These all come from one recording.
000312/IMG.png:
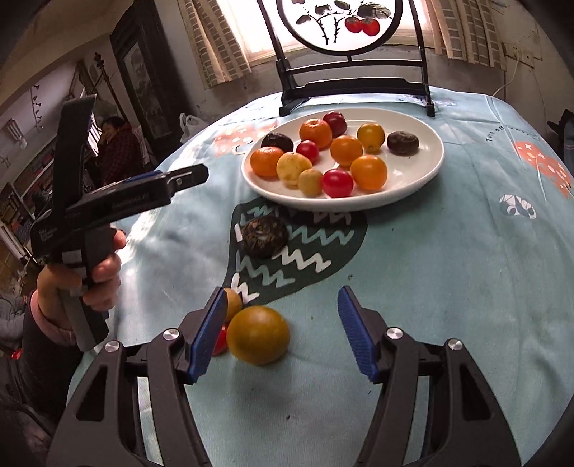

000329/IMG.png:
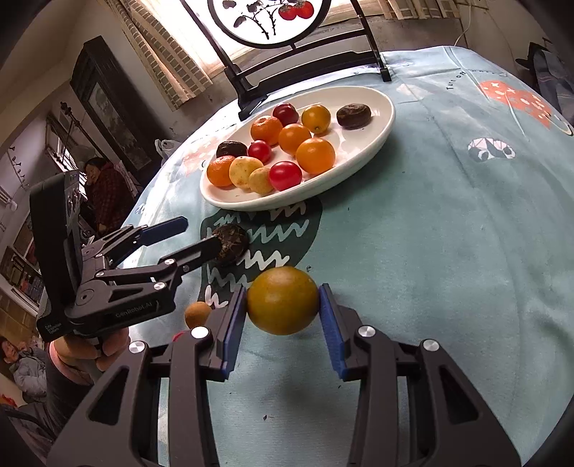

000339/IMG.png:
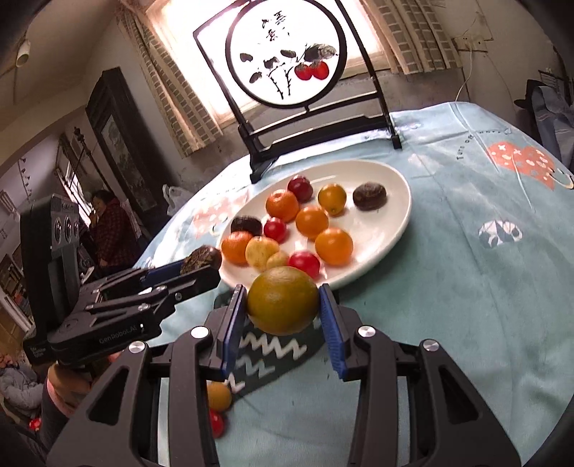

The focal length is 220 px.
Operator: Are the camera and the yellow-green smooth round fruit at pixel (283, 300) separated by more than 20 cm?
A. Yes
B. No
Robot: B.
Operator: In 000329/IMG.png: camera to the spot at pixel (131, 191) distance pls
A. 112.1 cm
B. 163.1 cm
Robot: B.
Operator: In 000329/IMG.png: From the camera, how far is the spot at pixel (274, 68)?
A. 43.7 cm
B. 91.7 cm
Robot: B.
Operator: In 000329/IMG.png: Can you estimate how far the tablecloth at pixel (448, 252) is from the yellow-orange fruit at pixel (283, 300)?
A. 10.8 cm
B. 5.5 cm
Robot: A.
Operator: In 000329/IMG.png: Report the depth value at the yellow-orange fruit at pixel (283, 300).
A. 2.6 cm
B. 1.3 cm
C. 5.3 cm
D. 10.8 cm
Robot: D.
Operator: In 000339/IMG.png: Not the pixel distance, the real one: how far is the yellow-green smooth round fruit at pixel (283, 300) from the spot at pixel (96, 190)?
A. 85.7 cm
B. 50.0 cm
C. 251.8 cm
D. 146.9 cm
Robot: C.
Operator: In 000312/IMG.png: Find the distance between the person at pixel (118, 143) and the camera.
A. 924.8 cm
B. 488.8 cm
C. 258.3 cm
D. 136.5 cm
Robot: D.
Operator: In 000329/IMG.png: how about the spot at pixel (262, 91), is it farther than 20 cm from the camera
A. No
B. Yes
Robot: B.
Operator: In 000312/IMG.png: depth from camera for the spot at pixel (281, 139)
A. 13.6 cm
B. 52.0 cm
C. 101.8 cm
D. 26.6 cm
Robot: D.
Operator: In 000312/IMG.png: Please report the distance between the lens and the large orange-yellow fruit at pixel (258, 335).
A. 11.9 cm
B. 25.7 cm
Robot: A.
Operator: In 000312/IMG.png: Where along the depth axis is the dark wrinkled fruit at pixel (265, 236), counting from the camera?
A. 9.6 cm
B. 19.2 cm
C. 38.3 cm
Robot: B.
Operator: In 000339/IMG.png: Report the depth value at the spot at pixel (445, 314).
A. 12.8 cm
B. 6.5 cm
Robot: A.
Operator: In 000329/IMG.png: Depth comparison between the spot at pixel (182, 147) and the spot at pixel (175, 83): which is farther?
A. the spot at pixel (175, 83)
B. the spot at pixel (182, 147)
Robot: A.
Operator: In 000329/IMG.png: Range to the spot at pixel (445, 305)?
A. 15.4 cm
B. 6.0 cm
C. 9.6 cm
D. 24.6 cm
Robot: C.
